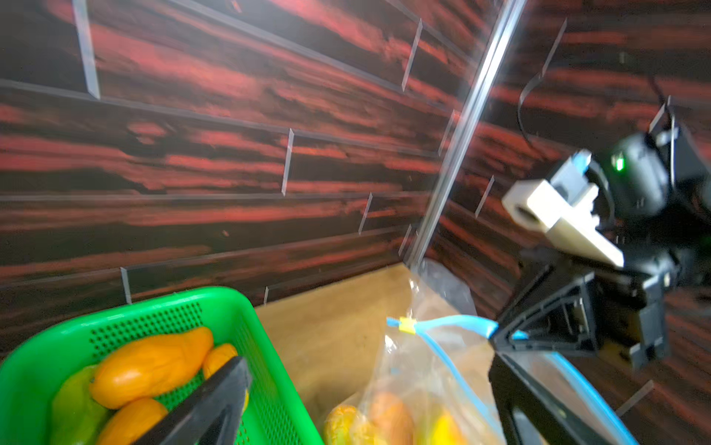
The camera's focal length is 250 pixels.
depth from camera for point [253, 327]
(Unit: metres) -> Approximately 0.394 m.
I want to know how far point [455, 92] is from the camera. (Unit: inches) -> Estimated at 25.1 in.
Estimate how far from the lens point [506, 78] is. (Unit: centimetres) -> 62.1 cm.
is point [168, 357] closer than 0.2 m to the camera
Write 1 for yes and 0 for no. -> 0
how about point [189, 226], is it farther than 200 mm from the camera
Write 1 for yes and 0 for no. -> 1
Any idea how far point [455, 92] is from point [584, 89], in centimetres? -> 25.9 cm or so.
